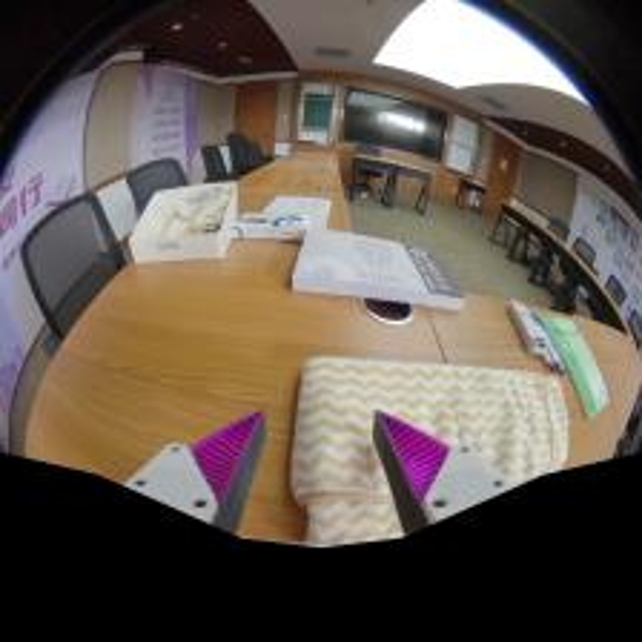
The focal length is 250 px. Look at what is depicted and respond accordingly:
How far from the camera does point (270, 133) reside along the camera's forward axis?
14.181ft

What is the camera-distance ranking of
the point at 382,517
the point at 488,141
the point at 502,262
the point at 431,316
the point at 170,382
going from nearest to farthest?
the point at 382,517
the point at 170,382
the point at 431,316
the point at 502,262
the point at 488,141

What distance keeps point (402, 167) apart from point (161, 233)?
3.98m

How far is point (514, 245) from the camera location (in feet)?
8.95

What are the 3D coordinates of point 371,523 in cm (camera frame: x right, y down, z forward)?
(3.8, 15.4, 14.0)

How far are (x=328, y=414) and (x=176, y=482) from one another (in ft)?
0.50

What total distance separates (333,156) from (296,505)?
3.05m

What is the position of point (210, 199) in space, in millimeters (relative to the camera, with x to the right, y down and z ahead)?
(-236, -258, 452)

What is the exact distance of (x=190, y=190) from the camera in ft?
1.50

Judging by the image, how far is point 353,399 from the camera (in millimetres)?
220

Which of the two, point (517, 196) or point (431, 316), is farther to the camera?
point (517, 196)

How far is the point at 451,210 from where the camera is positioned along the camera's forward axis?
4.43 m

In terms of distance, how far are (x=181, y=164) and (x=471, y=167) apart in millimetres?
6261

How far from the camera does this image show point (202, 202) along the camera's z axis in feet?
1.46

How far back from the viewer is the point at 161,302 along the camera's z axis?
334mm

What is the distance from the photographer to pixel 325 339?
0.31m

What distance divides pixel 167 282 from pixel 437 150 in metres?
6.19

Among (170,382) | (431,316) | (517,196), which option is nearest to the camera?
(170,382)

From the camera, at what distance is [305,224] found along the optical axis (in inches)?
20.36

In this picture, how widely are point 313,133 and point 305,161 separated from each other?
382.7 centimetres

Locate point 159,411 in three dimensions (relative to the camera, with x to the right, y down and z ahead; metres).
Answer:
(-0.170, 0.095, 0.208)

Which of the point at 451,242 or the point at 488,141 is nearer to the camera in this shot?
the point at 451,242

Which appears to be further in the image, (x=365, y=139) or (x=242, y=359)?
(x=365, y=139)
